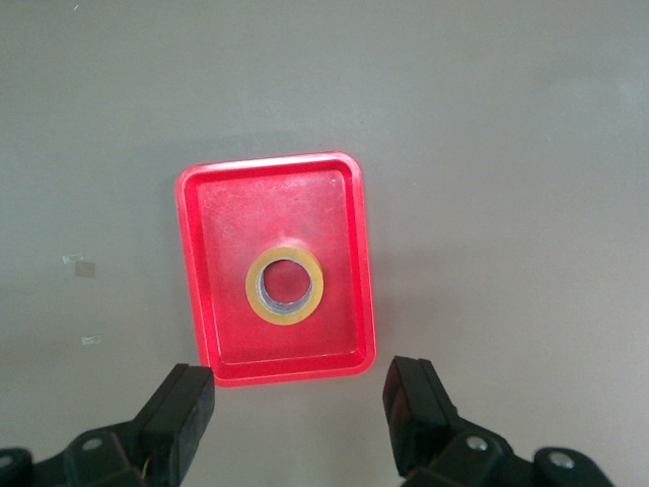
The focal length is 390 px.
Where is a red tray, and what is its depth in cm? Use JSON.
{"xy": [241, 208], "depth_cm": 58.6}
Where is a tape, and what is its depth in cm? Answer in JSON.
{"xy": [276, 311], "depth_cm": 58.1}
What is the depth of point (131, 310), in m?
0.606
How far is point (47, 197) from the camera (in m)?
0.580
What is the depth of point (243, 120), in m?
0.570
